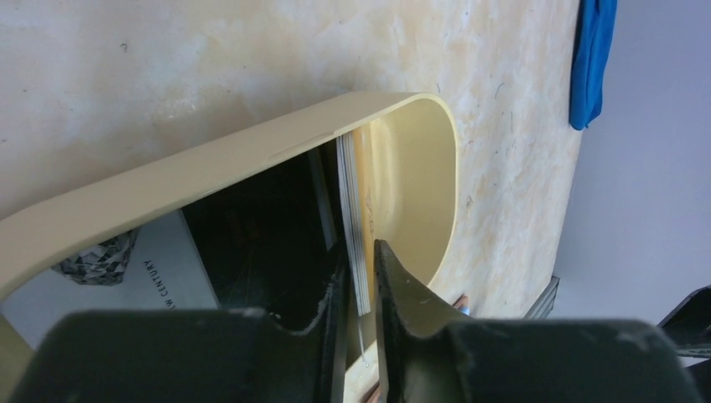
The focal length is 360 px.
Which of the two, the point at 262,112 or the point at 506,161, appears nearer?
the point at 262,112

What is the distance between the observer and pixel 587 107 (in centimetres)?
57.1

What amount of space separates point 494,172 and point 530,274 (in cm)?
30.2

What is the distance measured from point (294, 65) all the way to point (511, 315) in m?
0.51

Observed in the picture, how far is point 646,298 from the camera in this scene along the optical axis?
0.69 metres

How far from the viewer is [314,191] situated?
0.15m

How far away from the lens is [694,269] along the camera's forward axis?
631 mm

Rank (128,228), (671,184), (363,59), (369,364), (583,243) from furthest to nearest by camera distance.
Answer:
(583,243) > (671,184) > (369,364) > (363,59) > (128,228)

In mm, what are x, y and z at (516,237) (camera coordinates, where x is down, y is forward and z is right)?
(45, 459, 198)

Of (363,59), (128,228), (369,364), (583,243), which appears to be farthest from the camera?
(583,243)

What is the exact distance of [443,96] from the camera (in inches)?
9.52

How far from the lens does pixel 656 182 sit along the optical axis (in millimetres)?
637

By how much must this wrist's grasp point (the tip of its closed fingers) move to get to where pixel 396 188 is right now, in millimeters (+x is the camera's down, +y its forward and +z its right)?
(-27, 51, 19)

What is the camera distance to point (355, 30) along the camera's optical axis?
168 mm

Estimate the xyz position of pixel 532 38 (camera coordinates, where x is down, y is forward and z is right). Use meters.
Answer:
(-0.157, 0.344, 0.164)

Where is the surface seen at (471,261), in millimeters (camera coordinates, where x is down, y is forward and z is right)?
(59, 354, 108)

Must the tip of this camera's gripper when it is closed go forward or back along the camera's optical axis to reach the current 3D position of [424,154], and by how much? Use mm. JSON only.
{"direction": "forward", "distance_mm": 34}

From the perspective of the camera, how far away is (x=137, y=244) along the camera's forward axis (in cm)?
10.6

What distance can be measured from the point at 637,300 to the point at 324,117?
823 mm

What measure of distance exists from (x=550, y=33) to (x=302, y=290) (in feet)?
1.36

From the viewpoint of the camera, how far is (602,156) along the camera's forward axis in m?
0.68

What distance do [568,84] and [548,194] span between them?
15.8 centimetres

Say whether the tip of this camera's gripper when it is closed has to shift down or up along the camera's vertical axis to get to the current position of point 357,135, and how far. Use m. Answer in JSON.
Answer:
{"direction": "up", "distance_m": 0.043}

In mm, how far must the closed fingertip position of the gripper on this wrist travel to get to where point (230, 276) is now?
51

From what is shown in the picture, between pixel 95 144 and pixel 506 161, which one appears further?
pixel 506 161

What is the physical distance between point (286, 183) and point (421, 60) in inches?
4.91

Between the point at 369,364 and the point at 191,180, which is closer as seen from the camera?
the point at 191,180
